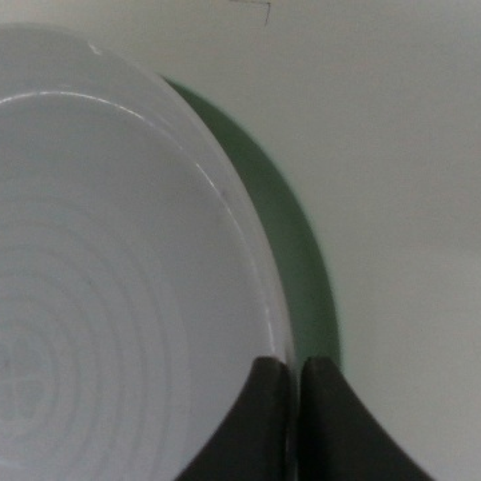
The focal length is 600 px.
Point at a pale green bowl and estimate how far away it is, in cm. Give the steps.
Location: (293, 254)
Edge pixels: (217, 107), (336, 361)
Span in the image = sqrt((336 - 217)^2 + (361 - 107)^2) = 280 px
Real span: about 8.8 cm
Depth = focal length * real span / span in the image = 600 * 8.8 / 280 = 18.9 cm
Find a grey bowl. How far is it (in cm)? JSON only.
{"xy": [34, 294], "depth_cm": 17.8}
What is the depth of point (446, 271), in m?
0.167
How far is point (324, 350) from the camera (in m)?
0.176
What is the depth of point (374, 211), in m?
0.175
